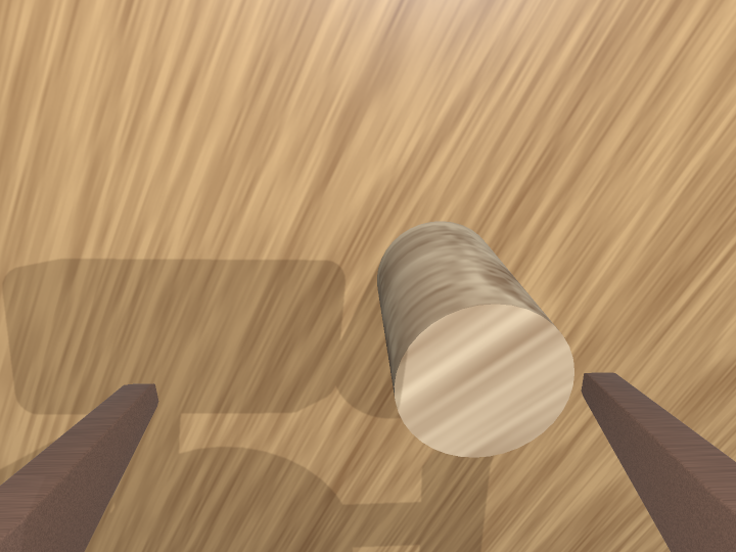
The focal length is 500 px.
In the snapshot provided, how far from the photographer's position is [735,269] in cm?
14.9

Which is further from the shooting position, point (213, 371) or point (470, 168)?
point (213, 371)

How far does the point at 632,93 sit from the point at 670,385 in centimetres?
9.5

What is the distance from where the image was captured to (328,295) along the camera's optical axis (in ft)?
0.48

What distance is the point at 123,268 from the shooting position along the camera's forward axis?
0.14 metres

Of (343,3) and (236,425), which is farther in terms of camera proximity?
(236,425)

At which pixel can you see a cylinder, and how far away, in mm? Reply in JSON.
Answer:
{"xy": [467, 345], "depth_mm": 92}

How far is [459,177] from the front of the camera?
0.14m

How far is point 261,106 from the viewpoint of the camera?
12.6 centimetres

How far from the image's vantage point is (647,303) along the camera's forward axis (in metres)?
0.15

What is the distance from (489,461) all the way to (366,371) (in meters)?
0.06

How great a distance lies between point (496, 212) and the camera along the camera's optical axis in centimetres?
13.9

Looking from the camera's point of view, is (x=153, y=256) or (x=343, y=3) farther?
(x=153, y=256)

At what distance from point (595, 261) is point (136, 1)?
5.40 inches

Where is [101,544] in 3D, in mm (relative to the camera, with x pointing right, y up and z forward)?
(-95, -96, 179)

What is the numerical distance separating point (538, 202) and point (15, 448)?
179 millimetres

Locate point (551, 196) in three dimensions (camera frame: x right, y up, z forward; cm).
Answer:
(5.1, 2.2, 13.8)

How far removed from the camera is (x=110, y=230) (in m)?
0.14
